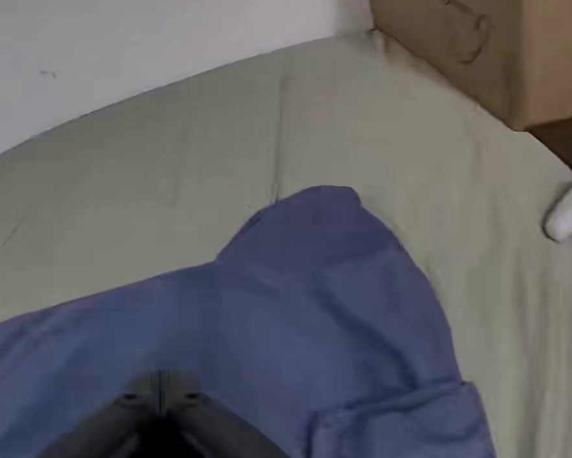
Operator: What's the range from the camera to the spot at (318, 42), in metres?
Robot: From where the picture was taken, the spot at (318, 42) is about 0.910 m away.
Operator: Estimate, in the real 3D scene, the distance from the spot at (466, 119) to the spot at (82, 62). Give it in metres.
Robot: Measured in 3D, the distance from the spot at (466, 119) to the spot at (82, 62) is 0.932 m.
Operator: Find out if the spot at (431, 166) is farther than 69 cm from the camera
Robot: nope
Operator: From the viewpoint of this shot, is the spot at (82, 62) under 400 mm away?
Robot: nope
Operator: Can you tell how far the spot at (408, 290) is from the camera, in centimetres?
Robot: The spot at (408, 290) has a depth from the camera of 34.2 cm.
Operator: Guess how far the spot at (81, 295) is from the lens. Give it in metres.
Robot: The range from the camera to the spot at (81, 295) is 0.406 m.
